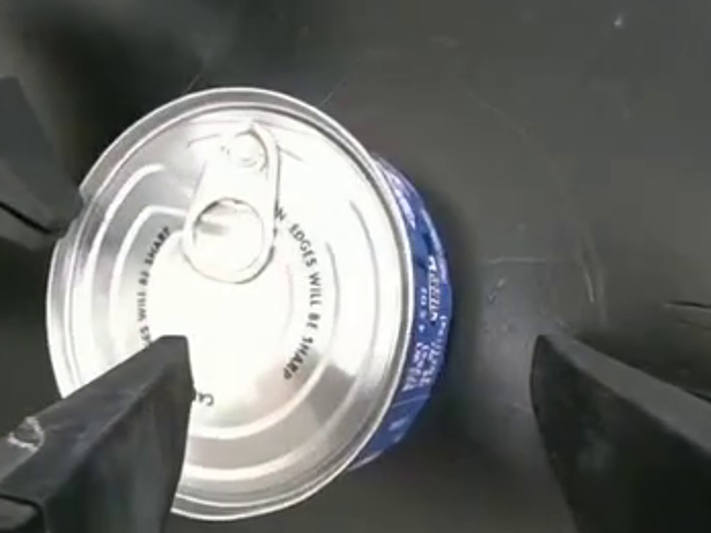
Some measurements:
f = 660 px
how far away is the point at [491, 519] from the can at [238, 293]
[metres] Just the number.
0.071
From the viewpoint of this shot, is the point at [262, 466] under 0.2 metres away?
Yep
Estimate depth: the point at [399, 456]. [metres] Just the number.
0.150
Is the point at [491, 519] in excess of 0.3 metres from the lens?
Nope
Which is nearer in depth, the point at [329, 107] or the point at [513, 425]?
point at [513, 425]
